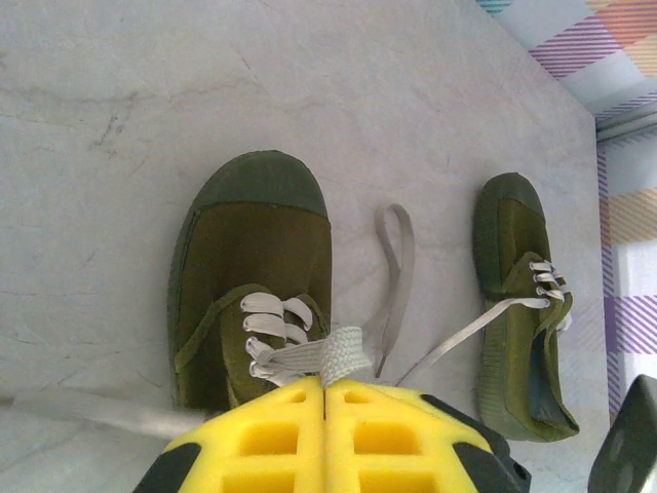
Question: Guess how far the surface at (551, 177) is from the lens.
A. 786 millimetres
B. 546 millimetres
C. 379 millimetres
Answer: B

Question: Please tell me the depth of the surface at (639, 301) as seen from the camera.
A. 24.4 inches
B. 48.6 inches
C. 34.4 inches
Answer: A

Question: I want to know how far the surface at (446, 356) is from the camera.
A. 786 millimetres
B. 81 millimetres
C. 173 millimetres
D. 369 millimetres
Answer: D

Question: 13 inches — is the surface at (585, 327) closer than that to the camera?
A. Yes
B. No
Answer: B

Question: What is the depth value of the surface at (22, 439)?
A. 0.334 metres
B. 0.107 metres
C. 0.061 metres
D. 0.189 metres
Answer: D

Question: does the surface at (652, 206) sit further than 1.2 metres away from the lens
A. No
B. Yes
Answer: A

